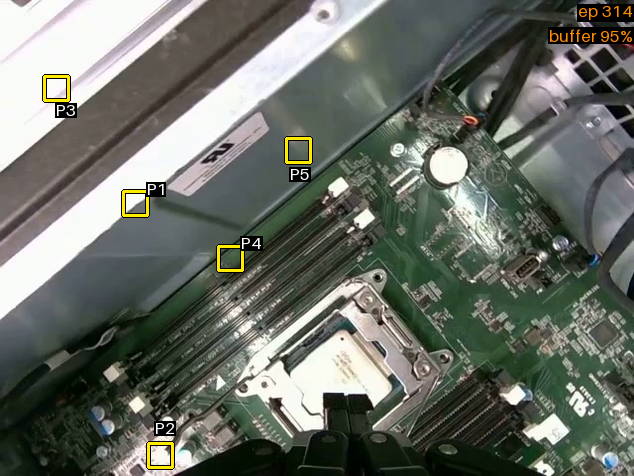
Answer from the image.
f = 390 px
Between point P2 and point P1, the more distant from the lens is point P2.
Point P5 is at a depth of 15 centimeters.
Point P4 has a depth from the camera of 21 centimeters.
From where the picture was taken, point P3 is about 24 centimeters away.
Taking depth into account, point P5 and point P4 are 8 centimeters apart.
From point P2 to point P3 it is 22 centimeters.
